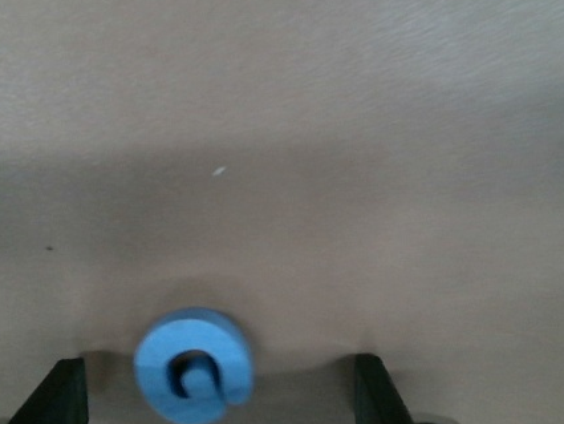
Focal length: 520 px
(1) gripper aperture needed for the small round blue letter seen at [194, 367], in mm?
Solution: 33
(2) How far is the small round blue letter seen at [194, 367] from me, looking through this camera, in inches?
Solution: 5.6
